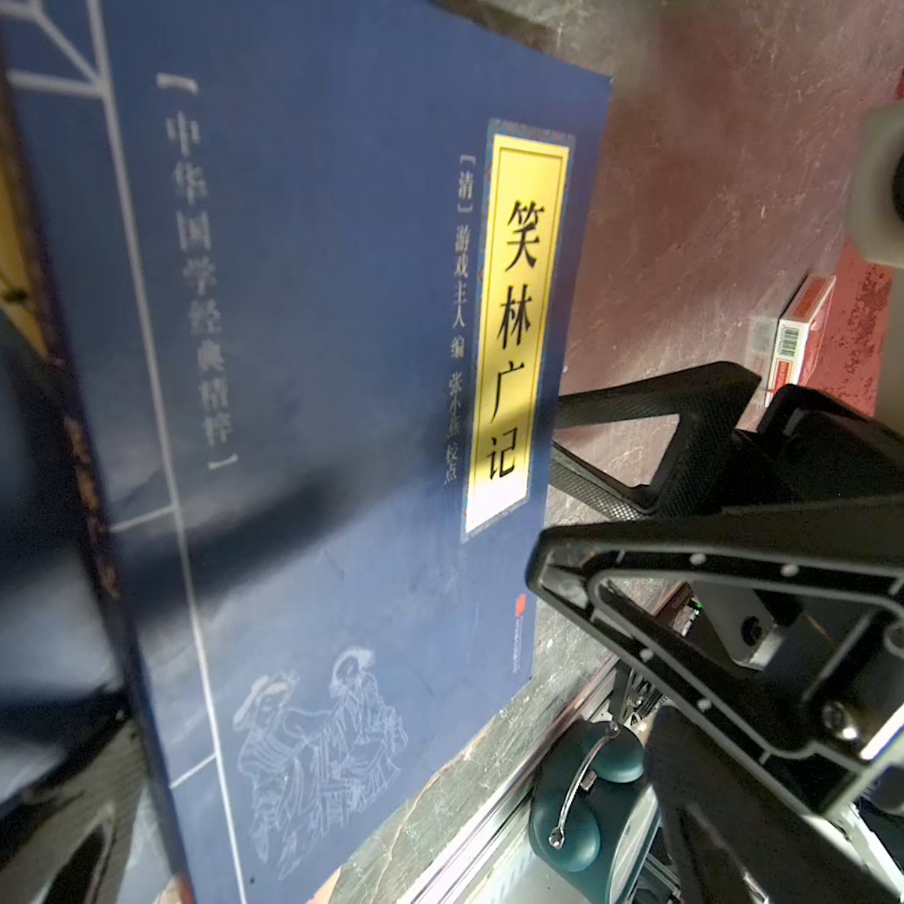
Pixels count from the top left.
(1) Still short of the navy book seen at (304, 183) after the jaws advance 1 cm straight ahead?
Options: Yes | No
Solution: Yes
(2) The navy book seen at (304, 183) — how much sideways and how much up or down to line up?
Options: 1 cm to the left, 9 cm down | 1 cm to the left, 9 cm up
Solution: 1 cm to the left, 9 cm up
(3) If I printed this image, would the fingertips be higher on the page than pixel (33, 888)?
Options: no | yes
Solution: yes
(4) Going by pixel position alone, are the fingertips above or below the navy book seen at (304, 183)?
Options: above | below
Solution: below
